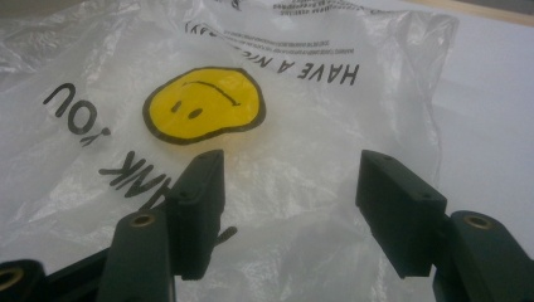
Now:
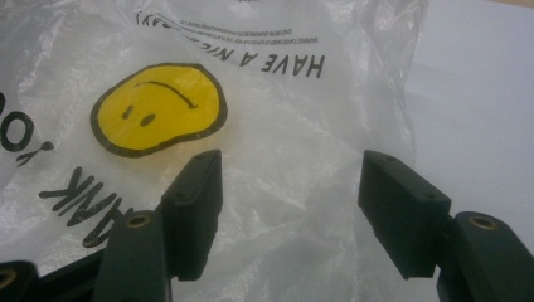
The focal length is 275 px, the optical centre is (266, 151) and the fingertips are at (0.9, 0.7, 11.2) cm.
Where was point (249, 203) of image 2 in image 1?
[287, 188]
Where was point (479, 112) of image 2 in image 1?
[505, 126]
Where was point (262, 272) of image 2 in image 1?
[293, 249]
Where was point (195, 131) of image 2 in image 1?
[239, 125]
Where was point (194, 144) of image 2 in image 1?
[237, 135]
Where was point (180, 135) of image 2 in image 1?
[225, 127]
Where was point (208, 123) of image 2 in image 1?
[249, 119]
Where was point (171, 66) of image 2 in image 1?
[216, 69]
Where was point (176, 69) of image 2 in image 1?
[221, 72]
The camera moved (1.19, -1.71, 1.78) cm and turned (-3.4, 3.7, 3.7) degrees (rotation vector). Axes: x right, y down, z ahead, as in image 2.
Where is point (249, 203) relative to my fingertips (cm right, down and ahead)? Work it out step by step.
In image 1: (287, 188)
Lens distortion: small
Corrected for the turn = (287, 188) rotated by (3.4, -3.7, -3.7) degrees = (271, 171)
Shift in y = 171 − 203 = -32 px
Pixels from centre = 171 − 151 = 20 px
Depth = (focal length × move down − pixels from centre × move ahead) / shift = (275 × (-1.71) − 20 × 1.78) / (-32) = (-470.25 − 35.6) / (-32) = -505.85 / (-32) = 15.8 cm
Right of the camera = (x − centre x) × depth / focal length = (249 − 266) × 15.8 / 275 = -1.0 cm
Down from the camera = (y − centre y) × depth / focal length = (203 − 151) × 15.8 / 275 = 3.0 cm
Offset = (right, down, depth) − fingertips = (-1.0, 3.0, 15.8) − (0.9, 0.7, 11.2) = (-1.9, 2.3, 4.6) cm
Between the fingers? no
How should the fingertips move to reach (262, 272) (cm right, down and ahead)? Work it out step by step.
In image 1: (293, 249)
Lens distortion: small
Corrected for the turn = (293, 249) rotated by (3.4, -3.7, -3.7) degrees = (280, 229)
Shift in y = 229 − 272 = -43 px
Pixels from centre = 229 − 151 = 78 px
Depth = (focal length × move down − pixels from centre × move ahead) / shift = (275 × (-1.71) − 78 × 1.78) / (-43) = (-470.25 − 138.84) / (-43) = -609.09 / (-43) = 14.2 cm
Right of the camera = (x − centre x) × depth / focal length = (262 − 266) × 14.2 / 275 = -0.2 cm
Down from the camera = (y − centre y) × depth / focal length = (272 − 151) × 14.2 / 275 = 6.2 cm
Offset = (right, down, depth) − fingertips = (-0.2, 6.2, 14.2) − (0.9, 0.7, 11.2) = (-1.1, 5.5, 3.0) cm
Between the fingers? no
